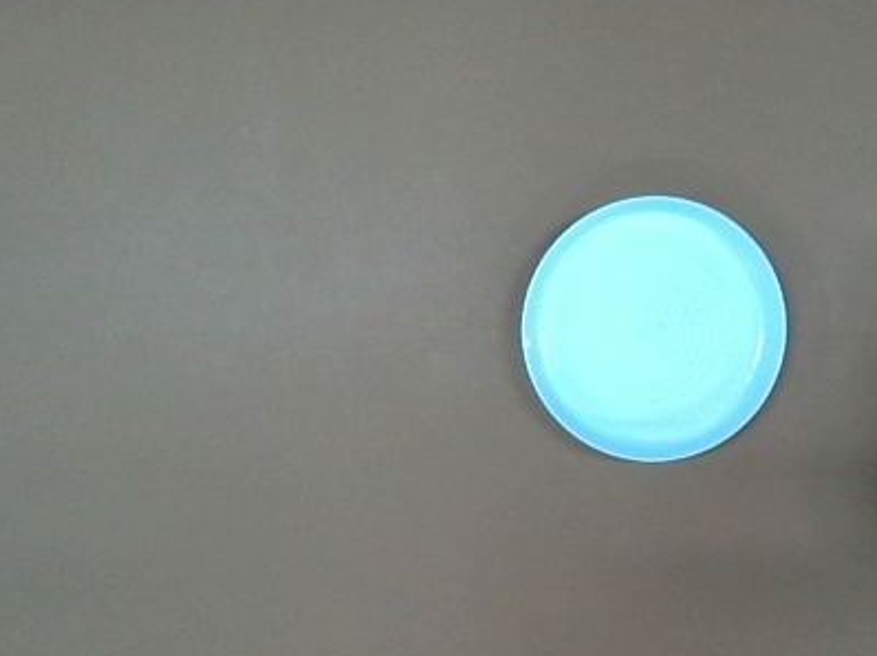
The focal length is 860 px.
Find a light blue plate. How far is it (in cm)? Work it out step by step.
Position in the image: (653, 311)
Opposite edges: (654, 197), (654, 461)
Apparent span = 461 - 197 = 264 px
Physical span ≈ 18.7 cm
Distance = focal length × physical span / apparent span = 860 × 18.7 / 264 = 60.9 cm
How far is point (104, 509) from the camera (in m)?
0.639
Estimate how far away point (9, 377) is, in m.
0.628
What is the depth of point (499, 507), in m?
0.636
